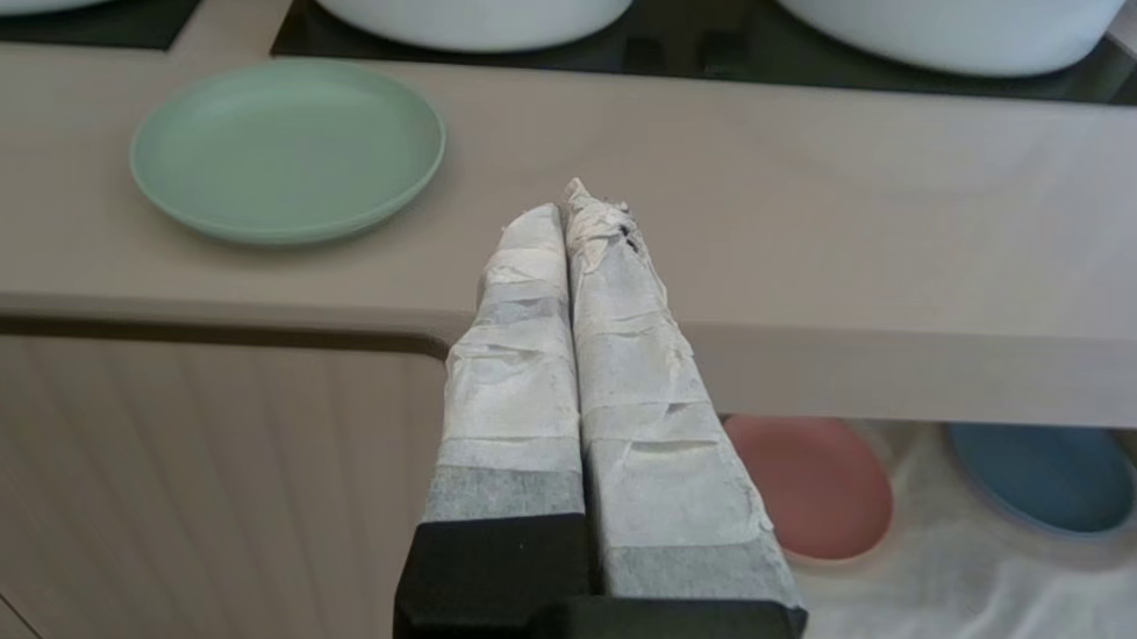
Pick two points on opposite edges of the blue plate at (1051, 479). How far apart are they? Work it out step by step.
Physical span ≈ 18.6 cm
Endpoints: (966, 476), (1135, 483)
Apparent span = sqrt((1135 - 966)^2 + (483 - 476)^2) = 169 px
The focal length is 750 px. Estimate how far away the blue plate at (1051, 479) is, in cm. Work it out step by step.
Depth = focal length * physical span / apparent span = 750 * 18.6 / 169 = 82.5 cm
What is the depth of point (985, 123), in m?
0.598
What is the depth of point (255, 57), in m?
0.598
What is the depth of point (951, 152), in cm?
56.5
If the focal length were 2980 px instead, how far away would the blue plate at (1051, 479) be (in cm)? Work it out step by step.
Depth = focal length * physical span / apparent span = 2980 * 18.6 / 169 = 328.0 cm
